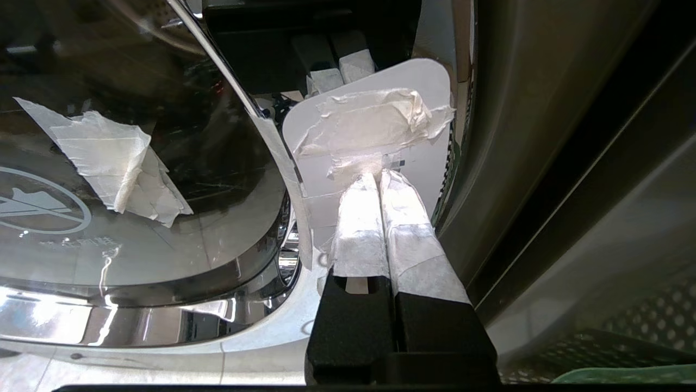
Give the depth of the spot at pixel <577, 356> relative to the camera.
37.8 centimetres.
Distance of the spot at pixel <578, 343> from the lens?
36.9 centimetres.
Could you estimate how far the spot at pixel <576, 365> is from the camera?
37.2 centimetres.
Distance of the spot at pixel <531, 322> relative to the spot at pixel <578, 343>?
6.6 centimetres.
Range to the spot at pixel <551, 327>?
35.3 centimetres.
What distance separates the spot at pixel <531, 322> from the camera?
35.7 centimetres.
